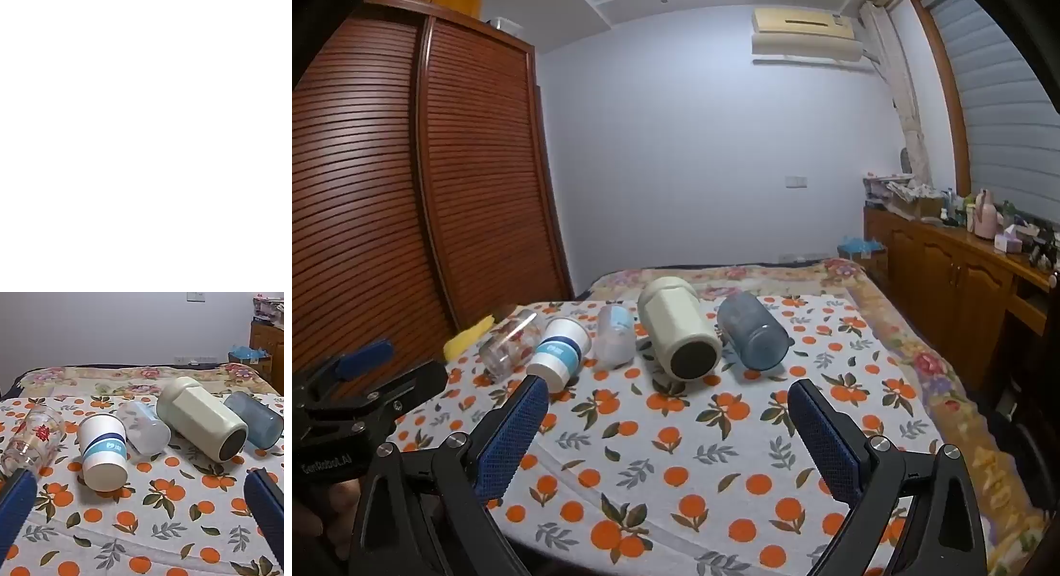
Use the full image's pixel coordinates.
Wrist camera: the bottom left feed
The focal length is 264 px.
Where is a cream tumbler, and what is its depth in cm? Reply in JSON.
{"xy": [201, 424], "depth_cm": 35.5}
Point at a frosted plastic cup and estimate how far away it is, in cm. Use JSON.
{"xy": [144, 426], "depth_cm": 36.4}
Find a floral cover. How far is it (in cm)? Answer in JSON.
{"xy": [144, 375], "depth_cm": 149.6}
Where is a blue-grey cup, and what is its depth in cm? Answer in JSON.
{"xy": [254, 420], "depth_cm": 38.7}
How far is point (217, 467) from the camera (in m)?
0.356
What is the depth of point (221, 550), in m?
0.227
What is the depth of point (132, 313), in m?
2.232
